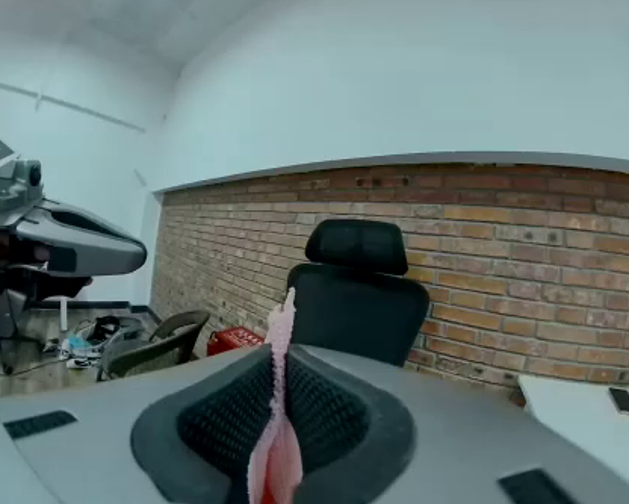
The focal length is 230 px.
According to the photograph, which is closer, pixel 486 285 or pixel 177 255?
pixel 486 285

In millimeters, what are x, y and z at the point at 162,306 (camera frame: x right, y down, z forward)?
(-1518, 593, 1988)

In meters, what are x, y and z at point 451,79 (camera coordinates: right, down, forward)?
(0.532, -0.610, 0.657)

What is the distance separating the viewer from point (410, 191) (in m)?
0.90

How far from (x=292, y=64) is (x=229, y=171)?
30.65 inches

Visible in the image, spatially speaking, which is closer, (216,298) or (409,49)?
(409,49)

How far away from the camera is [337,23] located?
0.92m

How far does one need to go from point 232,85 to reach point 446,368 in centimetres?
215.9

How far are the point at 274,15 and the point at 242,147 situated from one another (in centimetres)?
123.9

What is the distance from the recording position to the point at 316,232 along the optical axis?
869 millimetres

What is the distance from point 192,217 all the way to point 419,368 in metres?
1.91

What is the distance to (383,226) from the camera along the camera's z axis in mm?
817

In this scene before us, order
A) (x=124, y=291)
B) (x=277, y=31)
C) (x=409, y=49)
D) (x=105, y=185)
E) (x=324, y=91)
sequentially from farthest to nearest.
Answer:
(x=124, y=291) → (x=105, y=185) → (x=277, y=31) → (x=324, y=91) → (x=409, y=49)

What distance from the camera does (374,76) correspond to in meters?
0.82

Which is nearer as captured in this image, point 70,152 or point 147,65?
point 70,152

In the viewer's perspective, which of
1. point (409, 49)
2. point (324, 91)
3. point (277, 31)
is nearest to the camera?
point (409, 49)

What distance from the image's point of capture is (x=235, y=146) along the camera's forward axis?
4.287 feet

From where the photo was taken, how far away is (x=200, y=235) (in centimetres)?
169.5

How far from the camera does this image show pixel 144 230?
2129 mm

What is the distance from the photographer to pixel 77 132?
139.7 centimetres

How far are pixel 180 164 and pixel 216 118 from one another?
0.58 meters

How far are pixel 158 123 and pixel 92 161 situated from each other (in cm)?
92.6

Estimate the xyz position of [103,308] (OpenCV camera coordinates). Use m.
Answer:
(-2.268, 0.691, 1.852)
